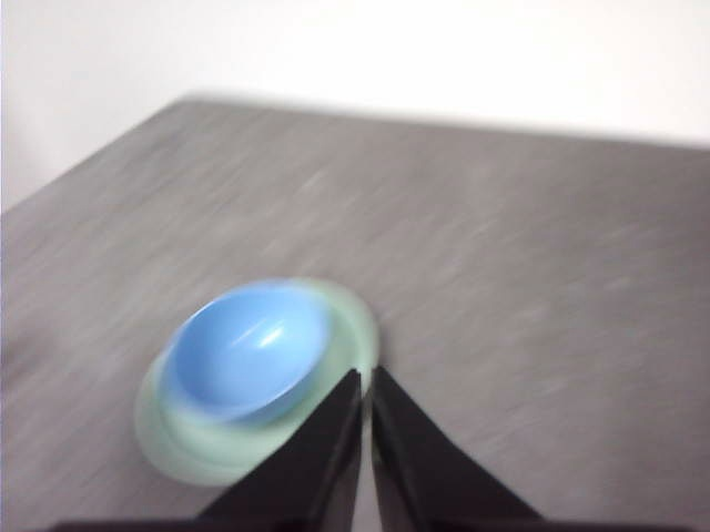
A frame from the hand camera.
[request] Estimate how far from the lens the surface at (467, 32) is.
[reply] 67.6 centimetres
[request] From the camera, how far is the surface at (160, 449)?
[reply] 42.2 centimetres
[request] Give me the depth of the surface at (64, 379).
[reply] 49.0 centimetres
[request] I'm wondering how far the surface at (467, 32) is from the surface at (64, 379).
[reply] 63.3 centimetres
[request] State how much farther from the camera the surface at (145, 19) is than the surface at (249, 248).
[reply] 28.1 centimetres
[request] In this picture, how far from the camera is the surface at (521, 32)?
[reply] 64.7 centimetres
